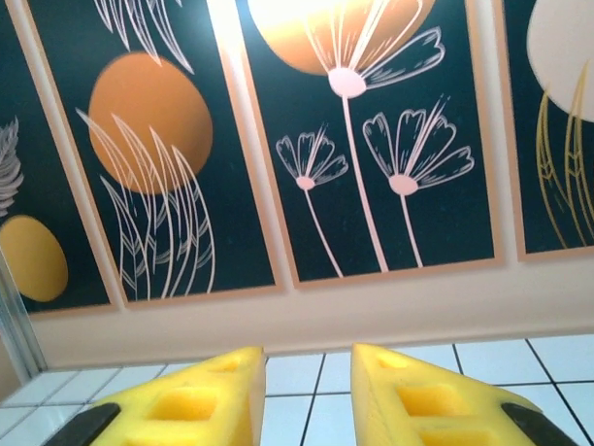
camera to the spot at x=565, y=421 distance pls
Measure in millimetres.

Somewhere near 401 millimetres.

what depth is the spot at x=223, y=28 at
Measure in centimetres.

Looks like 57.4 centimetres.

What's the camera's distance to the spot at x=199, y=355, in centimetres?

Somewhere near 73.0 centimetres.

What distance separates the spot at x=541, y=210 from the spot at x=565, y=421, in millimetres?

Looks like 274 millimetres.

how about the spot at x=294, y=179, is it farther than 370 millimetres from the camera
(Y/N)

Y

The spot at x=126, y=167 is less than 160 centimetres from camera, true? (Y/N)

Y

